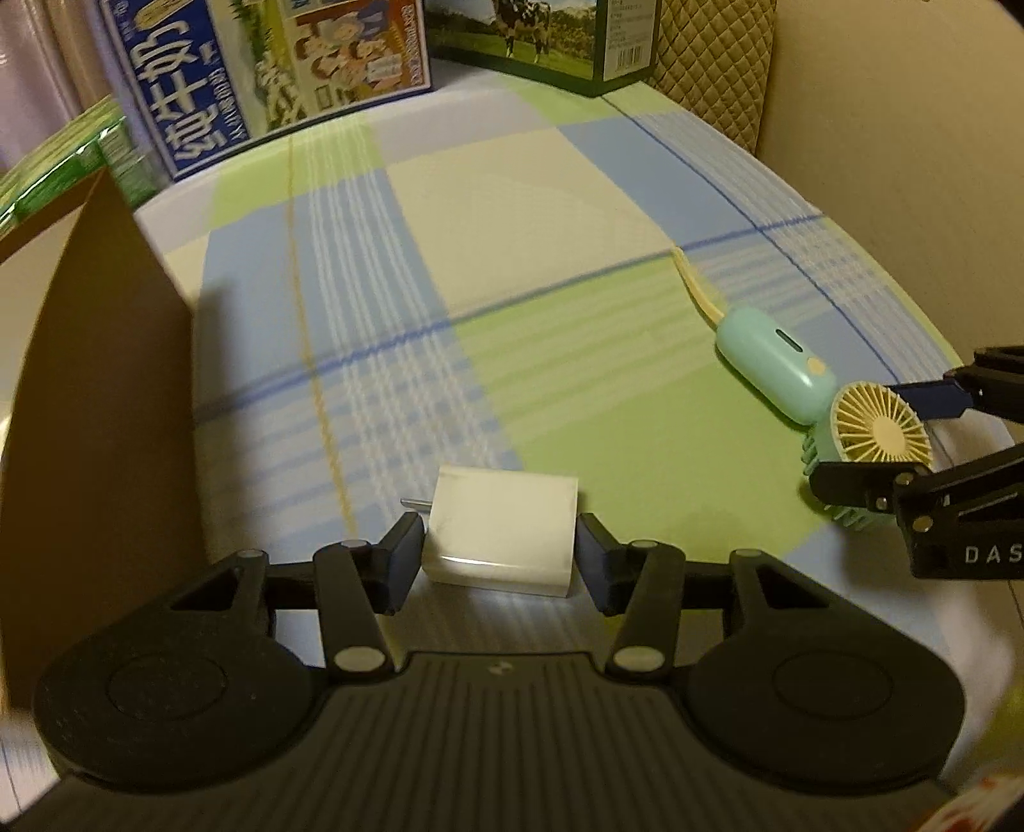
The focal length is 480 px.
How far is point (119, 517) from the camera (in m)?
0.119
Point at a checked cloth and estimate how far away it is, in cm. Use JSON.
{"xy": [544, 212], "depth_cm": 28.7}
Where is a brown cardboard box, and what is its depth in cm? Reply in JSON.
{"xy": [96, 384], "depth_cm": 12.7}
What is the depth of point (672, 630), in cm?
6.6
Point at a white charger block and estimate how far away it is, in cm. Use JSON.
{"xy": [503, 541], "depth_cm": 14.8}
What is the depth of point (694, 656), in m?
0.148
